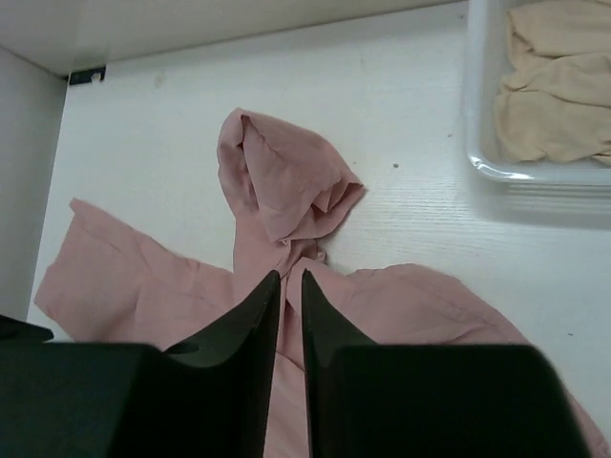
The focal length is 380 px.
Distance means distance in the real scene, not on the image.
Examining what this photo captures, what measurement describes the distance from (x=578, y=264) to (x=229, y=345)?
0.428 m

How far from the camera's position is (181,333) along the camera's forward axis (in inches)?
22.13

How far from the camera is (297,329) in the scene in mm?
456

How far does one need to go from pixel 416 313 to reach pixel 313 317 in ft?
1.105

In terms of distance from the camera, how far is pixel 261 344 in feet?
0.307

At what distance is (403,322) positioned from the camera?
1.329 ft

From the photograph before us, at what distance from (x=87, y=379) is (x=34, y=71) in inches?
38.65

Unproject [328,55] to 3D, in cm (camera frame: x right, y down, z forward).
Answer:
(3.3, -25.3, 52.4)

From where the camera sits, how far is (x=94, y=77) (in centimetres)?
73.0

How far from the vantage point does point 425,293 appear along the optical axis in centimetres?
40.7

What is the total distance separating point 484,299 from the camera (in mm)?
416

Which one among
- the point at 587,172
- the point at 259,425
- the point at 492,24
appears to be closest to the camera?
the point at 259,425

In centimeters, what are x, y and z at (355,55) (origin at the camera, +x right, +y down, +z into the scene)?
(6.8, -24.5, 50.8)

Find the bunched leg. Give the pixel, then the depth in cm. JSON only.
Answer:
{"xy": [286, 191], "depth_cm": 42.5}

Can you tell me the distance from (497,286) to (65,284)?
2.352ft

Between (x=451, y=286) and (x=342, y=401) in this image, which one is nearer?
(x=342, y=401)

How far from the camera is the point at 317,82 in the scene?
0.528 meters

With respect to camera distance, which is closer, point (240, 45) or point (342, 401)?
point (342, 401)
